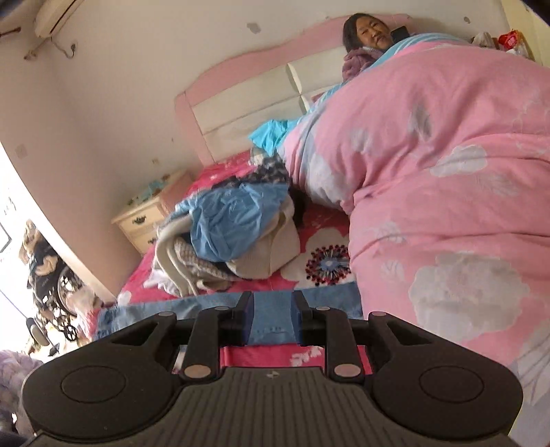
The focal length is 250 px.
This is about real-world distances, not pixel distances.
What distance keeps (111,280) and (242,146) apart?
130.7 centimetres

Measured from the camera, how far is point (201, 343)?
0.071 meters

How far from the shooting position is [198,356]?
0.064m

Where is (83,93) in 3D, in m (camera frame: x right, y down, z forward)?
(-1.374, -1.047, 1.257)

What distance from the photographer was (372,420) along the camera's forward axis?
1.59 inches

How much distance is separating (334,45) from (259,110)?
0.516 metres

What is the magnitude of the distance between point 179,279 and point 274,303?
293mm

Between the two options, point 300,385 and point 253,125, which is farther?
point 253,125

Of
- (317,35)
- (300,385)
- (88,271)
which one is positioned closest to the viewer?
(300,385)

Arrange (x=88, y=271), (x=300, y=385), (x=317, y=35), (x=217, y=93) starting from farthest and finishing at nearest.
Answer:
(x=88, y=271)
(x=217, y=93)
(x=317, y=35)
(x=300, y=385)

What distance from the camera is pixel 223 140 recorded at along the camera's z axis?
4.428 ft

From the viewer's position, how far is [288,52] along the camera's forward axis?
1.019 meters

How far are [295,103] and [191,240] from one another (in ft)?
3.079

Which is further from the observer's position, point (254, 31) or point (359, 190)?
point (254, 31)

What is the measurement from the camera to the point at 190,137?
4.529 ft

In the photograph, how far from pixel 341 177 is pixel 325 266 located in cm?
20.7

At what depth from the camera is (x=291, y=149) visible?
62.3 centimetres

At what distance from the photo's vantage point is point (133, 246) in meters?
1.810

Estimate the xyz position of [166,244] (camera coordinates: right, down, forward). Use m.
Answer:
(-0.276, 0.016, 0.626)

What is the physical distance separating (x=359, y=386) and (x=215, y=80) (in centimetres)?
144.6

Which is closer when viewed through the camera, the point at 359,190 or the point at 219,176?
the point at 359,190

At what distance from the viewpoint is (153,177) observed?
1650 millimetres

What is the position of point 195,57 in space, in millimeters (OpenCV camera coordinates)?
(-427, -985, 1112)
